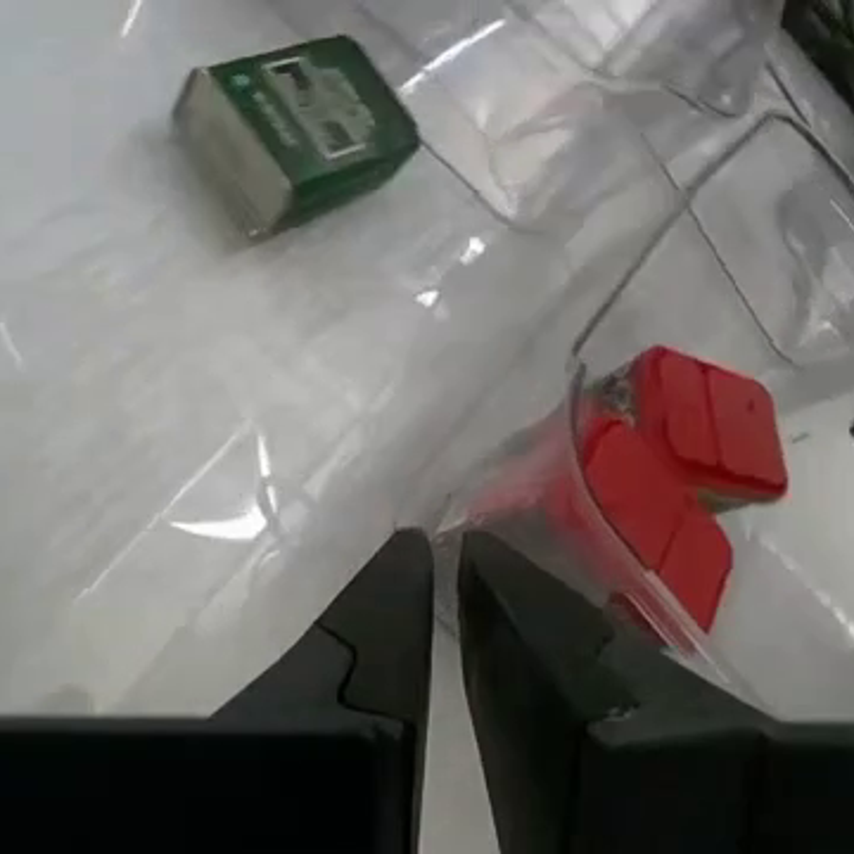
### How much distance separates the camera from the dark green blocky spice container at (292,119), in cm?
I'd estimate 28.3 centimeters.

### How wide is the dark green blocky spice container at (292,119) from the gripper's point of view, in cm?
It measures about 6.0 centimeters.

